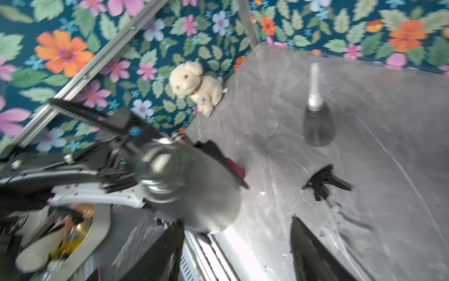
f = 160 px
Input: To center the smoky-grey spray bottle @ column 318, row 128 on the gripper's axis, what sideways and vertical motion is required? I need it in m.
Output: 0.217 m right and 0.071 m down
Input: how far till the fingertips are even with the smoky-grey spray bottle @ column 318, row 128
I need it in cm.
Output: approximately 30.6 cm
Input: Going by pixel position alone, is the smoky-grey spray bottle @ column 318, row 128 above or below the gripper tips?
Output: above
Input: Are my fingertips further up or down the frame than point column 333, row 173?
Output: down
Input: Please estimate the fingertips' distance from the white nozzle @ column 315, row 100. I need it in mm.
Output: approximately 328 mm
